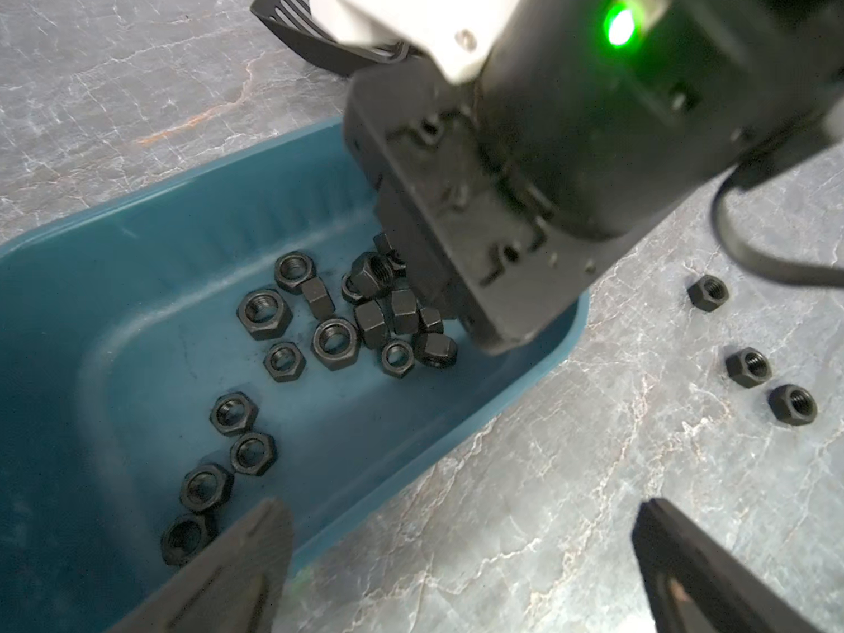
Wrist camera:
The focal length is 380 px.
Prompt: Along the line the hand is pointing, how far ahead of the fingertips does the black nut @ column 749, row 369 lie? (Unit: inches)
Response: 5.5 inches

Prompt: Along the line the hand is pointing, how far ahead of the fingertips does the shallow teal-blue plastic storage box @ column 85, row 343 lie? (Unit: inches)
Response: 3.8 inches

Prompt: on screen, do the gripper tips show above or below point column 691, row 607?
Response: above

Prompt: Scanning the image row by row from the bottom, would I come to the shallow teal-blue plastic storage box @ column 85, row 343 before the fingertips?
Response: no

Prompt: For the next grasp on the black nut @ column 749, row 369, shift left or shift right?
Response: right

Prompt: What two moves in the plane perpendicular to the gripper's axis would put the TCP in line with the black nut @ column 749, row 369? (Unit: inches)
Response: right: 7.5 inches; down: 2.3 inches

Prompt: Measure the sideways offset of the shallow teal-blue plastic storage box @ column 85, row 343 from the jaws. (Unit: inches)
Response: left: 7.3 inches

